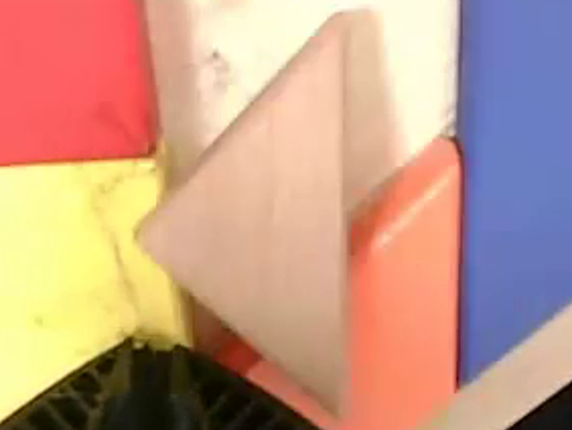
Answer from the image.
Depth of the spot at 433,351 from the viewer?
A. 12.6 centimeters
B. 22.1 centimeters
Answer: A
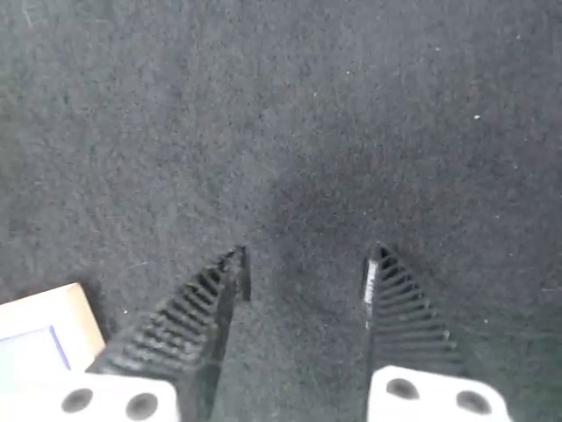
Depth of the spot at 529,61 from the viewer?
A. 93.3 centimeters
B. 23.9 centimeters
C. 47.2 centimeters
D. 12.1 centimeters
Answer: D
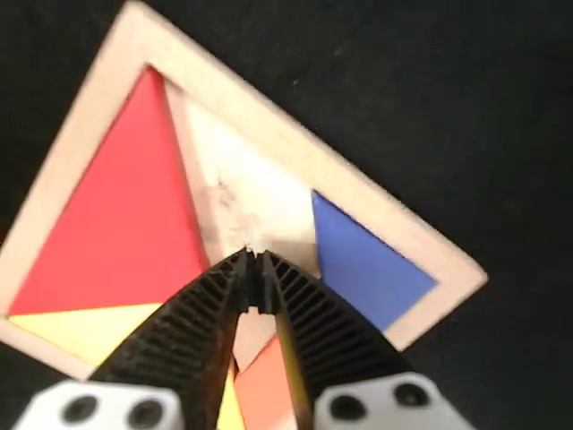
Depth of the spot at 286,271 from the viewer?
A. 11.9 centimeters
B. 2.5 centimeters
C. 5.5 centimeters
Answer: A
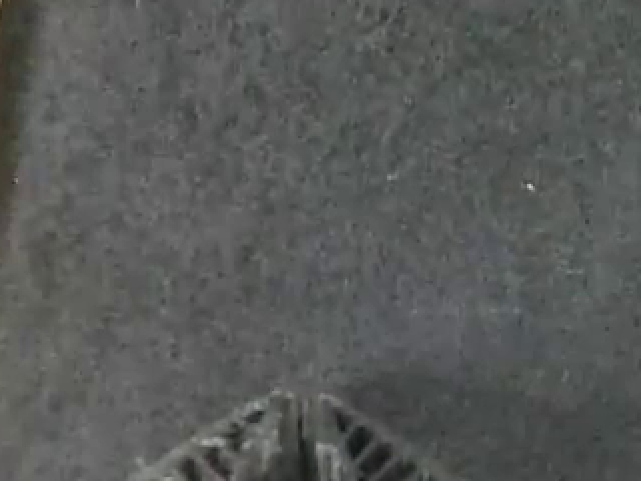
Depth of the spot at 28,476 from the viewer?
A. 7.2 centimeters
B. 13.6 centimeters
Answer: B
